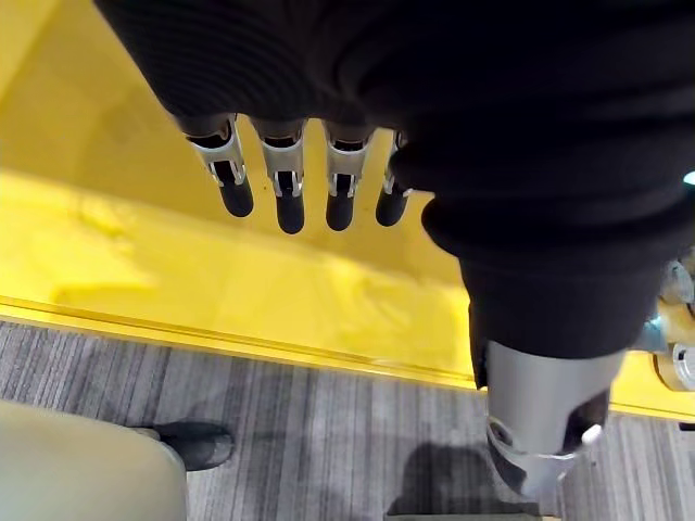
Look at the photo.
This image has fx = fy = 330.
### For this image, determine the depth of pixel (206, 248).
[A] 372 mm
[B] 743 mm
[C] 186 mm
[A] 372 mm

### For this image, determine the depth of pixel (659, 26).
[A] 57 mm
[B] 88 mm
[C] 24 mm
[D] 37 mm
[D] 37 mm

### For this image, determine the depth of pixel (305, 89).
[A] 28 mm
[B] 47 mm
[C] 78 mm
[C] 78 mm

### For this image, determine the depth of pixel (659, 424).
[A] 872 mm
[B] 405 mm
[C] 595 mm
[A] 872 mm

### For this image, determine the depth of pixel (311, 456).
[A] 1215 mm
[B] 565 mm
[B] 565 mm

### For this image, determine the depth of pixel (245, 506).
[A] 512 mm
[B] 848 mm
[A] 512 mm

